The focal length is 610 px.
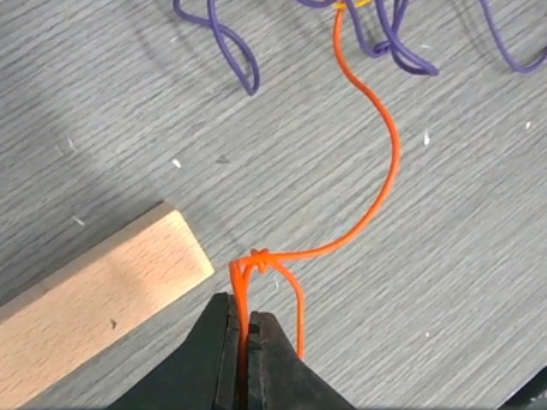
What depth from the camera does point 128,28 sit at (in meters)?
0.180

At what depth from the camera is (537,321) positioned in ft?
0.883

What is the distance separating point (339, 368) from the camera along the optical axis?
0.230 metres

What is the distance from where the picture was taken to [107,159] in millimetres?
183

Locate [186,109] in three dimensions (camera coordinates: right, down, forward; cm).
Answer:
(-2.7, -2.9, 19.0)

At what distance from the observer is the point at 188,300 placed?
200mm

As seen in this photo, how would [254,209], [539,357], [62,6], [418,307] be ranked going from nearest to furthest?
[62,6], [254,209], [418,307], [539,357]

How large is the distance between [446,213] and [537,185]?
0.155 ft

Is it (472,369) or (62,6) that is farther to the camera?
(472,369)

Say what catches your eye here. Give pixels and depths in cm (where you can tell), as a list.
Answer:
- wooden block [82, 307]: 17.2 cm
- orange cable [394, 169]

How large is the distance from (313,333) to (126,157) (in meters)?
0.093

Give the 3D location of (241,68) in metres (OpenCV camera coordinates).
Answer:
(-0.010, -0.043, 0.196)

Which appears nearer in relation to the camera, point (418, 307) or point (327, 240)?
point (327, 240)

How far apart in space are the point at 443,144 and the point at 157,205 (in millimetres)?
111

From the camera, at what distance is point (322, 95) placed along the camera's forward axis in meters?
0.209

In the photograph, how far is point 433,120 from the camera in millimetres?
229

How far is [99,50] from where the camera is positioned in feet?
0.581

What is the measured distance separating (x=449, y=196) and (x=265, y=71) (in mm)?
89
